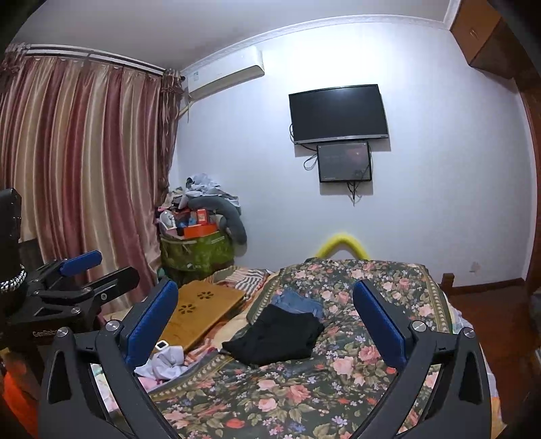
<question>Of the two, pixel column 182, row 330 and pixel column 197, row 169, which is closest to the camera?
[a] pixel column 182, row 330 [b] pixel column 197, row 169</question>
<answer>a</answer>
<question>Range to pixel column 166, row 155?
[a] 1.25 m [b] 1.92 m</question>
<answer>b</answer>
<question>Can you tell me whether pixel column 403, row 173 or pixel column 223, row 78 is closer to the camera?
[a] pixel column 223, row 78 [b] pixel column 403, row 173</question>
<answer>b</answer>
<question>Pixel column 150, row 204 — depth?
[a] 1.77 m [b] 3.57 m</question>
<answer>a</answer>
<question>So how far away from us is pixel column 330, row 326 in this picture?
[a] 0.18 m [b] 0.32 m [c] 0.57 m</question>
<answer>c</answer>
